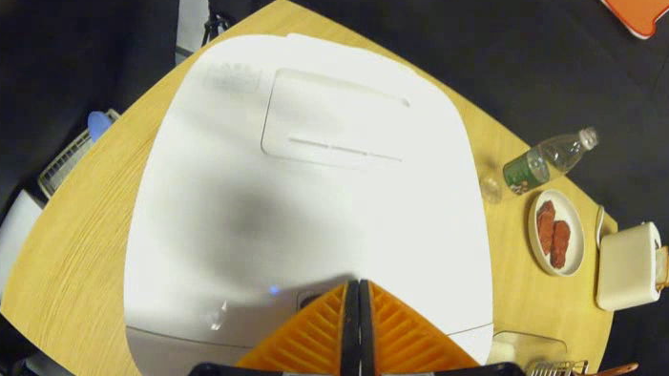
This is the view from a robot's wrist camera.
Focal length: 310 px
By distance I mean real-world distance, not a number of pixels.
* **d(pixel (253, 163), pixel (365, 255)):** 0.09m
* **pixel (365, 255) distance from viewpoint:** 0.18m
* **depth at pixel (279, 220):** 0.17m
* **shallower of pixel (253, 163) and pixel (527, 145):** Pixel (253, 163)
* **pixel (147, 107) distance from lens:** 0.40m
